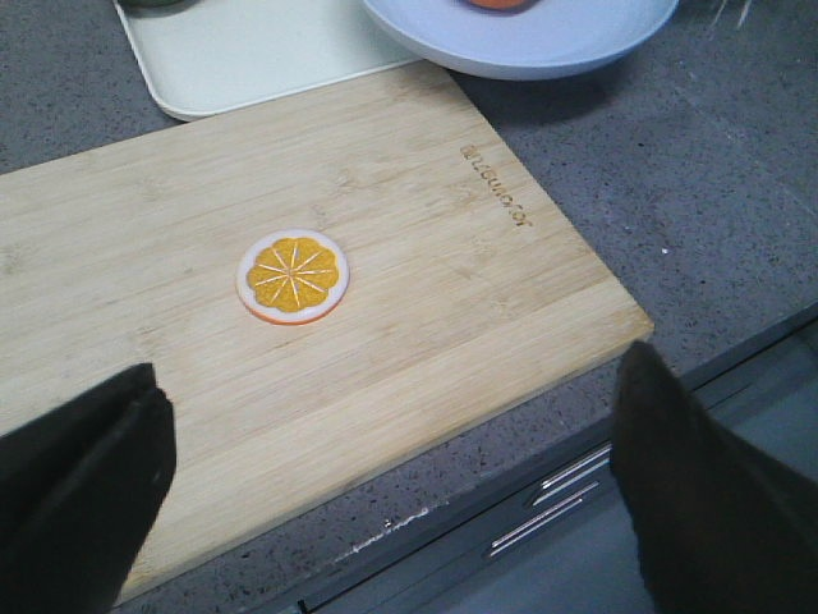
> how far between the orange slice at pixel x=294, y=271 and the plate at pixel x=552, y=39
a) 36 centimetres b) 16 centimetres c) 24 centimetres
c) 24 centimetres
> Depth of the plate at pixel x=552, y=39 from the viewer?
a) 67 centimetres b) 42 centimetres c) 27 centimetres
b) 42 centimetres
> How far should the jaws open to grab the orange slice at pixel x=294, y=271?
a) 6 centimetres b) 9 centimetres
a) 6 centimetres
